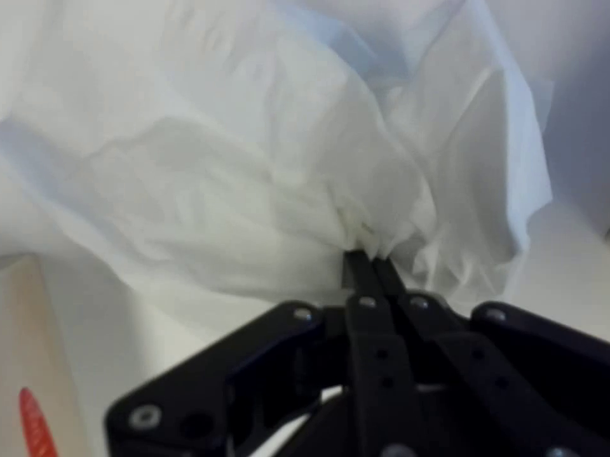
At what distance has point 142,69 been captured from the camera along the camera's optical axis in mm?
149

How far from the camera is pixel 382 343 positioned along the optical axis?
0.102 m

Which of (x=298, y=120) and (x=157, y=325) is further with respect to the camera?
(x=157, y=325)

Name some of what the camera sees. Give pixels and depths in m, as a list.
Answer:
- paper towel [226, 215]: 0.158 m
- wooden box [0, 343]: 0.131 m

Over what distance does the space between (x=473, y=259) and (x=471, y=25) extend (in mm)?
78

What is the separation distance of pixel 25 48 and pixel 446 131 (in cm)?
14.3

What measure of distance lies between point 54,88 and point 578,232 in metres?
0.205

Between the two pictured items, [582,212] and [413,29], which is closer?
[413,29]

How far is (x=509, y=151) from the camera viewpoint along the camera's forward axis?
15.7 centimetres

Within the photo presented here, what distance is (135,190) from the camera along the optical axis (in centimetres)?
15.6

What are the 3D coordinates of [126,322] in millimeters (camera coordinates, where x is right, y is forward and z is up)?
(-68, 174, -36)

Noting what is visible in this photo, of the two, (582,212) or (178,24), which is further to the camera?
(582,212)

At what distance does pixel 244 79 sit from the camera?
15.2 cm

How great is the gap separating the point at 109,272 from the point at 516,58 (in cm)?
17.0

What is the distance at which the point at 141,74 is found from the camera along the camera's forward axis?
149 mm

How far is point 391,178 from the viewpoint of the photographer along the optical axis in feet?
0.519

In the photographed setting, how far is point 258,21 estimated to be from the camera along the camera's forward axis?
0.487 ft

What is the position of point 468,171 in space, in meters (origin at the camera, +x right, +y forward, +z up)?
(0.055, 0.161, 0.019)
